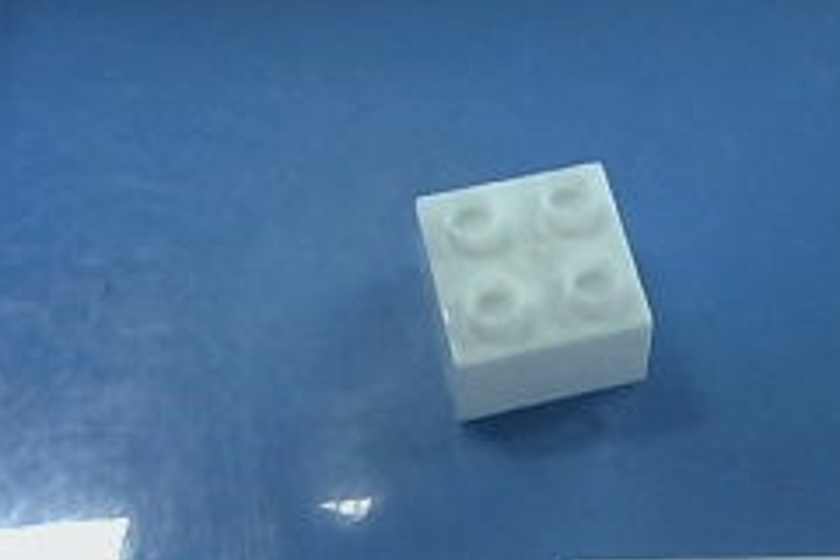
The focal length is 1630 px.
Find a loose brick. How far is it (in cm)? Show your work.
Position in the image: (533, 281)
Endpoints: (515, 180), (561, 396)
Size in pixels = sqrt((561 - 515)^2 + (396 - 180)^2) = 221 px
Actual size ≈ 3.6 cm
Distance = focal length * actual size / size in pixels = 1630 * 3.6 / 221 = 26.6 cm
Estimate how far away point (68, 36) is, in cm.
30.8
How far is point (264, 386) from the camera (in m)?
0.268
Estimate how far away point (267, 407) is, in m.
0.265
